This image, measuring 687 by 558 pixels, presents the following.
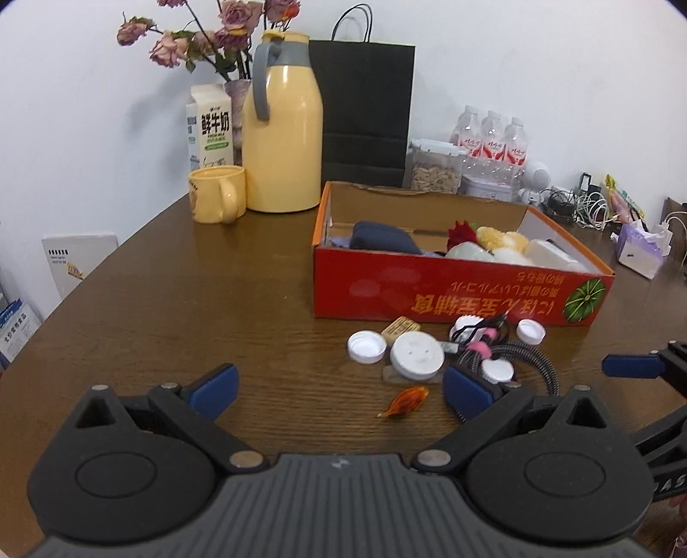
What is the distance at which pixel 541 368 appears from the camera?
20.9 cm

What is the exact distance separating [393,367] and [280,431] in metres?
0.098

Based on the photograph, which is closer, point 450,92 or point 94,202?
point 450,92

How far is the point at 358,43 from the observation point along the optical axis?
1.613ft

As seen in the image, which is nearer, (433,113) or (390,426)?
(390,426)

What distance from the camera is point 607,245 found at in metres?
0.567

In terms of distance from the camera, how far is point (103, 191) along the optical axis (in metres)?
0.733

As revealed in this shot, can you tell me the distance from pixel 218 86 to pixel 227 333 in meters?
0.521

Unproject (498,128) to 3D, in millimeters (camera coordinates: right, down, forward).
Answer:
(382, -385, 645)

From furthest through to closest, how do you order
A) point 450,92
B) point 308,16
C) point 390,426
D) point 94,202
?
1. point 94,202
2. point 450,92
3. point 308,16
4. point 390,426

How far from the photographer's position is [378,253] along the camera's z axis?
9.82 inches

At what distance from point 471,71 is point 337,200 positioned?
511mm

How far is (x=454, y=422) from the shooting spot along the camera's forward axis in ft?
0.657

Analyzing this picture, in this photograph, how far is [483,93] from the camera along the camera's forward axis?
2.013ft

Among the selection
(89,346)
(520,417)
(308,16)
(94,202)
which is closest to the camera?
(520,417)

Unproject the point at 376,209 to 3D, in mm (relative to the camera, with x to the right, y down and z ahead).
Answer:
(51, -114, 462)

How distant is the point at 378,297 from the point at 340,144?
441 mm

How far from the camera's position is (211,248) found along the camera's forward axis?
0.405 meters

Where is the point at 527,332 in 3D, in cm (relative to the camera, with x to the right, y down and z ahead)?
(17.9, 4.4, 27.1)

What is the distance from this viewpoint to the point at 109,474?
43 millimetres

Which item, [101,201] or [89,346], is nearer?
[89,346]

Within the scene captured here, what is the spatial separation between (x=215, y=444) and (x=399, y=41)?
0.789m

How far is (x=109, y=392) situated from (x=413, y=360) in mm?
198
